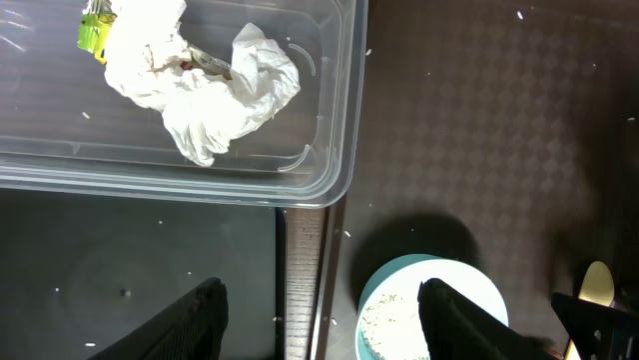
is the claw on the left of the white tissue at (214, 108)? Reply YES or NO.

NO

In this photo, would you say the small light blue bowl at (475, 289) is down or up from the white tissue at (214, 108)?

down

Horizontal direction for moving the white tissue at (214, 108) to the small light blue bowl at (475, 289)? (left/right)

right

